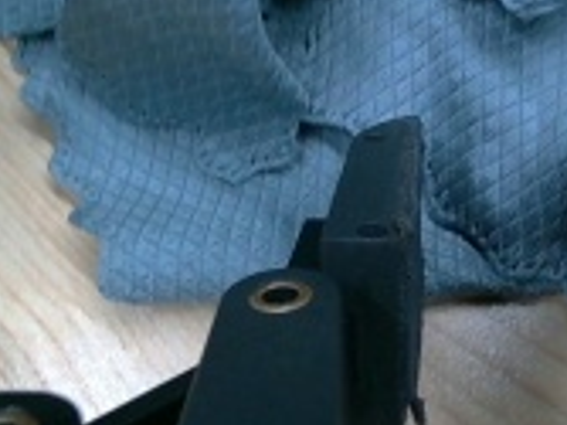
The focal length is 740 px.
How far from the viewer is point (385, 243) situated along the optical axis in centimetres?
7.0

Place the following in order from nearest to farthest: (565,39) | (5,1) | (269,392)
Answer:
(269,392) → (565,39) → (5,1)

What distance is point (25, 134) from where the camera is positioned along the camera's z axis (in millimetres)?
132

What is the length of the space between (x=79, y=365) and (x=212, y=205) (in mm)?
32

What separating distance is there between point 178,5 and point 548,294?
0.06 metres

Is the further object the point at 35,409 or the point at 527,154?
the point at 527,154

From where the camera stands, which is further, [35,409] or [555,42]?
[555,42]

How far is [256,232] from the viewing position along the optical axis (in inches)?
4.01

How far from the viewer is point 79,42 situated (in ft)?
0.34

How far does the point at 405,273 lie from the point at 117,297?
5.3 centimetres

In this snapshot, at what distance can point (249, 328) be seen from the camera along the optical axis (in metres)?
0.07

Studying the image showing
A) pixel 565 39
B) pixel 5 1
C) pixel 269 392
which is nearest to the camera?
pixel 269 392

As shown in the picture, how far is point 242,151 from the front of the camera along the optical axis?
0.345 feet

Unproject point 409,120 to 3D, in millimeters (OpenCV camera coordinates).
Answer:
(16, -11, 91)

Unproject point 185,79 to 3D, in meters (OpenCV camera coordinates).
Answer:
(-0.012, -0.018, 0.101)

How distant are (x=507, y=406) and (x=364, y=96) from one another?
4.8cm

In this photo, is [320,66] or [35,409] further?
[320,66]

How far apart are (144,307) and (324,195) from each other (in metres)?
0.03

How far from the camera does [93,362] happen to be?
116mm

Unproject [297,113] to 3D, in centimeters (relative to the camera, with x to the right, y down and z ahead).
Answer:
(0.2, -1.3, 10.1)

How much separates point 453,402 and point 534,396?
12 millimetres

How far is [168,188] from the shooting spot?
107 millimetres

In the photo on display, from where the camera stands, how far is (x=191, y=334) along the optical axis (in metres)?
0.10
